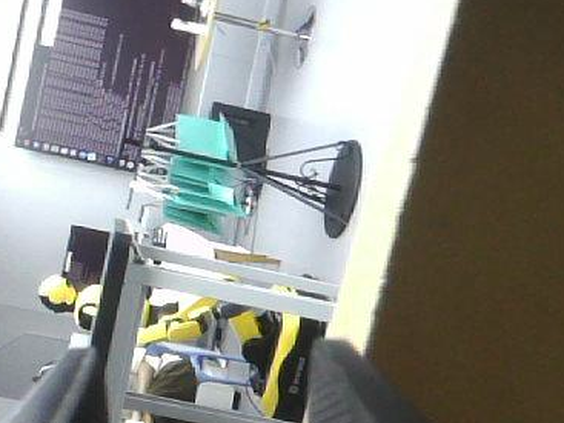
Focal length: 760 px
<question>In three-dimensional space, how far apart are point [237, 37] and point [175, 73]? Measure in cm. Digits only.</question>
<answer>59</answer>
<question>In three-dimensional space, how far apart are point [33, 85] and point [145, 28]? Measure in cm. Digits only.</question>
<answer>105</answer>
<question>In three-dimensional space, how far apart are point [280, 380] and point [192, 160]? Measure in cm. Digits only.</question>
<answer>132</answer>
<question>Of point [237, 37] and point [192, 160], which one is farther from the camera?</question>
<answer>point [237, 37]</answer>
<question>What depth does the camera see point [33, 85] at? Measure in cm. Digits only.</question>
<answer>608</answer>
